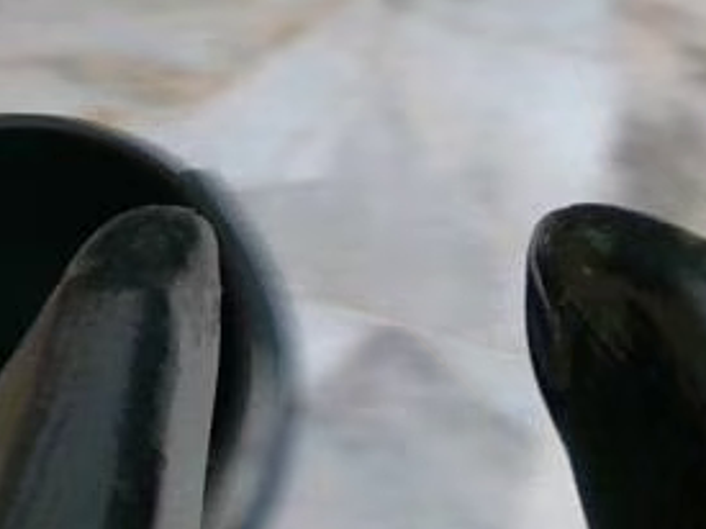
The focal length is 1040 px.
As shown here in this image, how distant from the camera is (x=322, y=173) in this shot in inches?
34.22

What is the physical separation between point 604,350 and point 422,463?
68.7 centimetres

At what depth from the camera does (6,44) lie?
91.2cm

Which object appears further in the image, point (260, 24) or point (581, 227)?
point (260, 24)

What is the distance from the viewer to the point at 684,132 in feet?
2.986

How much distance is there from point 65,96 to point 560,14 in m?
0.450

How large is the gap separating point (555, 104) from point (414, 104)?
0.396 ft

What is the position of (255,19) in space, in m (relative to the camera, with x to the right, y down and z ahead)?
(-0.091, -0.223, 0.942)

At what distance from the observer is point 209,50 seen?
3.026 feet

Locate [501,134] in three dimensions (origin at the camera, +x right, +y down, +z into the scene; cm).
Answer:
(12.2, -11.0, 89.8)

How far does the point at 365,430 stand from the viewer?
0.766m

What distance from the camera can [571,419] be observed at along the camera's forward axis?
9.2cm

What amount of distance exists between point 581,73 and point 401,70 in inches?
6.13

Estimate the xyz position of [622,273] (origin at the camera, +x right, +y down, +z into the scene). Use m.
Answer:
(0.020, 0.001, 0.079)

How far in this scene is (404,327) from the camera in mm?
810

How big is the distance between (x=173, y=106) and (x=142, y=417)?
85.3cm

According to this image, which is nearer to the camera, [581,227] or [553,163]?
[581,227]

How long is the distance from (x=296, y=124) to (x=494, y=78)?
7.04 inches

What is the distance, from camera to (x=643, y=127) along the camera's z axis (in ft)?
2.986

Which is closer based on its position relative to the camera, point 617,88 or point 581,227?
point 581,227

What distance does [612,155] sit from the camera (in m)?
0.895
